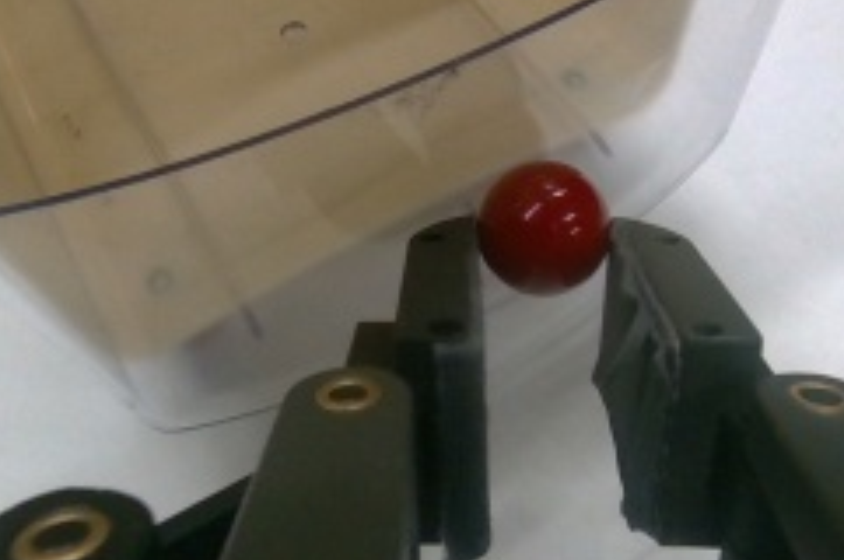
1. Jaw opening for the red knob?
0.8 in
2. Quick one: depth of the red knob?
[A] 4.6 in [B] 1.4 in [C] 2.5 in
[A] 4.6 in
